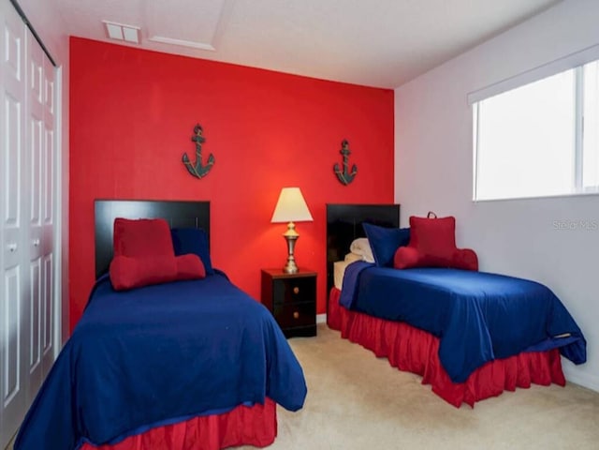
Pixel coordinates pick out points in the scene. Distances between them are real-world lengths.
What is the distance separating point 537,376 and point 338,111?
9.34ft

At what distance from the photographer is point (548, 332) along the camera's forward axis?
7.59 feet

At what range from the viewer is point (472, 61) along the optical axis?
3.14 metres

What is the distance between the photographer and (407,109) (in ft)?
12.9

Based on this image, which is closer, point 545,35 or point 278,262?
point 545,35

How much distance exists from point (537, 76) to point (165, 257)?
2.85 meters

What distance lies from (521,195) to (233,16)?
2.52m

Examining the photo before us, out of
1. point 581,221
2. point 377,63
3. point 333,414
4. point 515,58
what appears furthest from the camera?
point 377,63

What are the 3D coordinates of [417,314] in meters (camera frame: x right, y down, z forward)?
(0.78, 0.59, 2.42)

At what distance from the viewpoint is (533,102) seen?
8.94ft

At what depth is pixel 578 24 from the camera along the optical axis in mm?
2344

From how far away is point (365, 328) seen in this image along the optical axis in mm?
3006

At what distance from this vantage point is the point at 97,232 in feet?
9.66

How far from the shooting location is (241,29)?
2779mm

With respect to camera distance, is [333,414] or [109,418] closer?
[109,418]

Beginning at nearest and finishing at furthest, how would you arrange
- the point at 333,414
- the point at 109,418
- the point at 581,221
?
1. the point at 109,418
2. the point at 333,414
3. the point at 581,221

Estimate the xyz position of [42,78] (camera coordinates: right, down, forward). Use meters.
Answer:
(-1.55, -0.88, 2.21)

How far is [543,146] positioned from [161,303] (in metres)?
2.77

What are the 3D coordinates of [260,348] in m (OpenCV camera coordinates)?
(-0.17, 0.55, 1.64)

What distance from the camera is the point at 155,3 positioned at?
8.02 feet

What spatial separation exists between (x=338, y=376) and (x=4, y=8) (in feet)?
8.68

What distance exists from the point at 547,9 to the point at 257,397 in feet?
9.97
